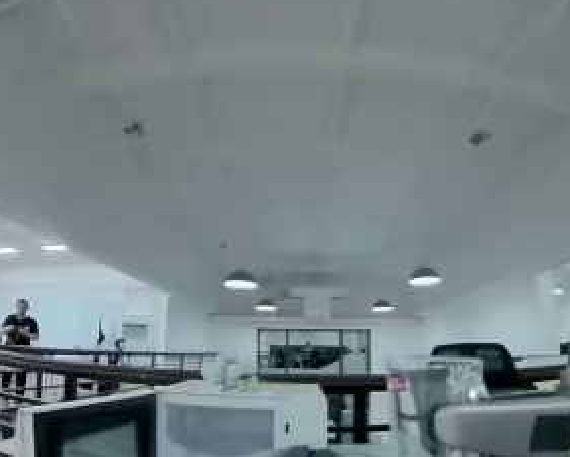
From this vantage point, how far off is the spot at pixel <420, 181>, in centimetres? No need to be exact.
417cm
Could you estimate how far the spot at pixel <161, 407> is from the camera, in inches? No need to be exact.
25in
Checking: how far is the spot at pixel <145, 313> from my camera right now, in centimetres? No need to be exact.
601cm
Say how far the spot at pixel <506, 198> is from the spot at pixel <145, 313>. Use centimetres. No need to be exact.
702cm
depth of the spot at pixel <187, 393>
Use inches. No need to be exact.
26in
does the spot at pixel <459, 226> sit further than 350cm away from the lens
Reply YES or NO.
YES
